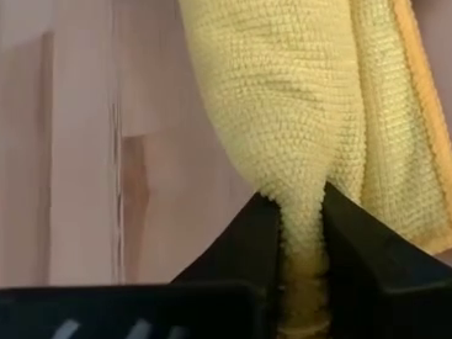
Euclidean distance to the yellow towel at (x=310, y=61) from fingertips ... 0.038 m.
